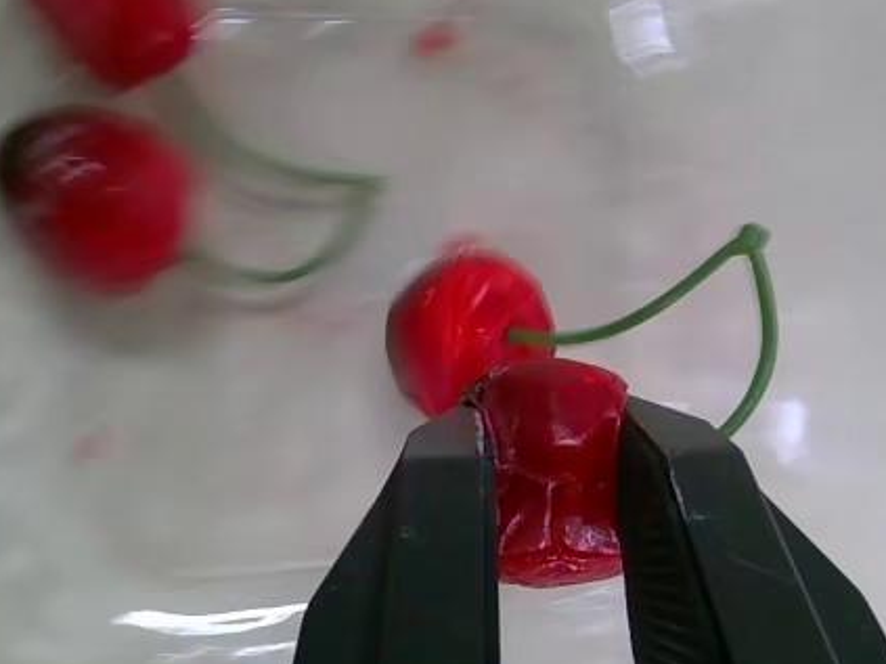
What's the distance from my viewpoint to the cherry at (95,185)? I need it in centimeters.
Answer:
Roughly 12.3 cm.
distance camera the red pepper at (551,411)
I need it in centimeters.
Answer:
Roughly 9.3 cm.
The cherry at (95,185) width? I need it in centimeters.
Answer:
Roughly 3.0 cm.
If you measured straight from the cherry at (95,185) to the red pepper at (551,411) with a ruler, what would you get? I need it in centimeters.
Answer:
Roughly 8.0 cm.
